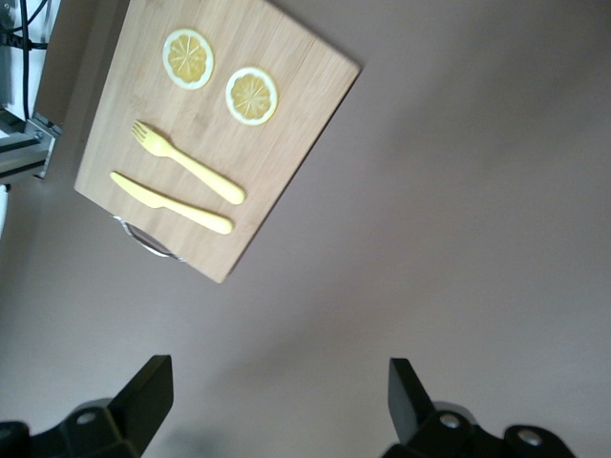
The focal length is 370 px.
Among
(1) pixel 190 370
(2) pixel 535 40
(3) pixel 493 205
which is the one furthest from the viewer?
(1) pixel 190 370

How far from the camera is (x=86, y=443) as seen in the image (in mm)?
94

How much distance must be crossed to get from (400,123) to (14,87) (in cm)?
47.5

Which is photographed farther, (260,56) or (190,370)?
(190,370)

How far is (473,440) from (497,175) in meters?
0.361

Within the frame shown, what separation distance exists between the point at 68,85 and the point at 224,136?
0.212 m

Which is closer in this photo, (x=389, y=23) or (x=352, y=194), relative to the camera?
(x=389, y=23)

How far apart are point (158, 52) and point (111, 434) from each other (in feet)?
1.341

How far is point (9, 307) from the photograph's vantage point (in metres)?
0.647

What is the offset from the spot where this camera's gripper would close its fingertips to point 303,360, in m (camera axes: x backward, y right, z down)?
(-0.402, 0.003, 0.139)

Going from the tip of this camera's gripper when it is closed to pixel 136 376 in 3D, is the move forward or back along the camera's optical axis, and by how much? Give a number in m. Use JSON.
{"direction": "back", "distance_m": 0.035}

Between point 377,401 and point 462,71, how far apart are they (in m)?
0.474

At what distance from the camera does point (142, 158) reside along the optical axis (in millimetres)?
456

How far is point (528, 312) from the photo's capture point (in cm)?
46.0

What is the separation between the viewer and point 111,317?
0.606 meters

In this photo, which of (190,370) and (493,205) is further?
(190,370)

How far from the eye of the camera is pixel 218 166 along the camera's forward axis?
0.443m

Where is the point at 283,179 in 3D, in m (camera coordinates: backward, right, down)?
(-0.436, -0.029, -0.060)

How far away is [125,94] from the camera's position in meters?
0.428

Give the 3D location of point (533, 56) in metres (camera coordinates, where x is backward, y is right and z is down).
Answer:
(-0.347, 0.214, -0.165)

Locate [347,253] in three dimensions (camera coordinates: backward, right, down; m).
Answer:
(-0.473, 0.050, 0.029)

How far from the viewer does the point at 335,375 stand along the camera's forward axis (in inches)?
22.29

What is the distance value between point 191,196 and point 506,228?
14.90 inches

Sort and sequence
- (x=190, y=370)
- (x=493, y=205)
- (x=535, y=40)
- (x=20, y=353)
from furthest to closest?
(x=20, y=353)
(x=190, y=370)
(x=493, y=205)
(x=535, y=40)

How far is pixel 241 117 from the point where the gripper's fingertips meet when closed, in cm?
31.6

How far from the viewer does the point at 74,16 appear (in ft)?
1.346

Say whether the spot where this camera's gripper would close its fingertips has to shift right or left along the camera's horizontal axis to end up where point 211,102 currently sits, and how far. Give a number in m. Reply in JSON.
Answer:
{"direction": "left", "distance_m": 0.097}
